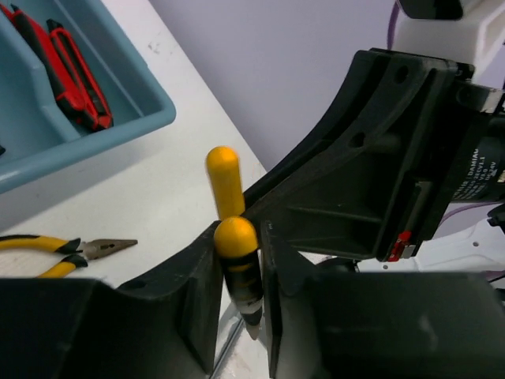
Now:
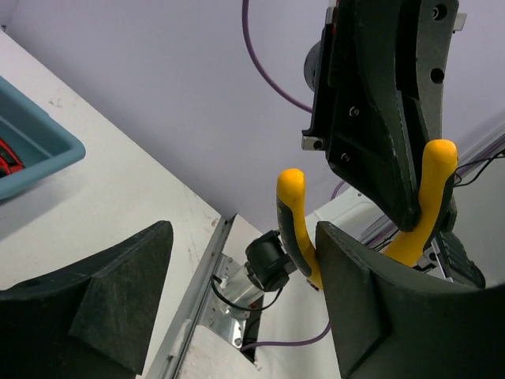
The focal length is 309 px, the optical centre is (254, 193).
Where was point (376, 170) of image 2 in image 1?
moved
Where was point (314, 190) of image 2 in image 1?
hidden
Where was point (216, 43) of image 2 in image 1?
[340, 14]
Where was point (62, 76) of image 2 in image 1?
[165, 18]
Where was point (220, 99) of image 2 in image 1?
[325, 81]
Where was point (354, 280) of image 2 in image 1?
on the gripper
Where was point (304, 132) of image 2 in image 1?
moved
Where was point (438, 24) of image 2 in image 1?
moved
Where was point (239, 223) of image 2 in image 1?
hidden
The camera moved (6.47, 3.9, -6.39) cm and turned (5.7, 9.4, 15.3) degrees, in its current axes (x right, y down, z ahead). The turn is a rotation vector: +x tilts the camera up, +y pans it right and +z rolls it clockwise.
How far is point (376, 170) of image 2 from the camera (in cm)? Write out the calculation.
Match in image 1: it moved, so can't triangulate
Estimated depth ≈ 16.8 cm
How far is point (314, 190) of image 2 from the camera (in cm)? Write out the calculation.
Match in image 1: hidden, so can't triangulate
Estimated depth ≈ 80.6 cm
